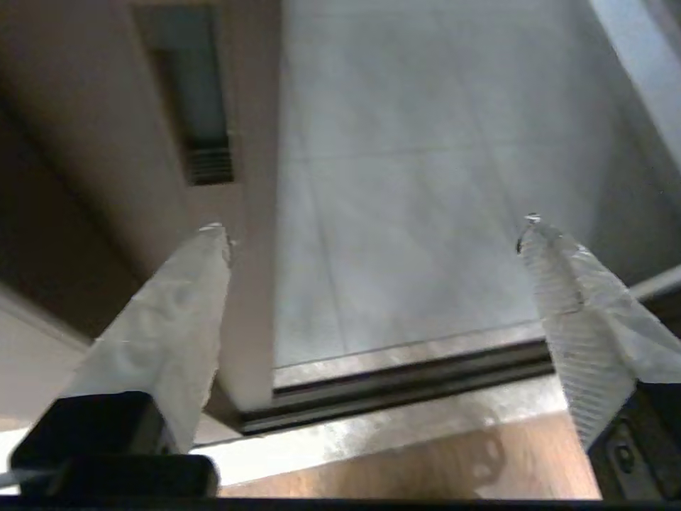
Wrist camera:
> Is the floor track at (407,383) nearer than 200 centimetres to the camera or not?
Yes
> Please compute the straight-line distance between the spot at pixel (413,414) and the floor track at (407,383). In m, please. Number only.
0.079
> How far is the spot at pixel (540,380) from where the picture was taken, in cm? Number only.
120.1
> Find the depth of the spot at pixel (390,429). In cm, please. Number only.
113.4
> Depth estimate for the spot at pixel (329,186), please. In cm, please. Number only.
140.4
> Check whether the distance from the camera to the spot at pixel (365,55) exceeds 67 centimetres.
Yes
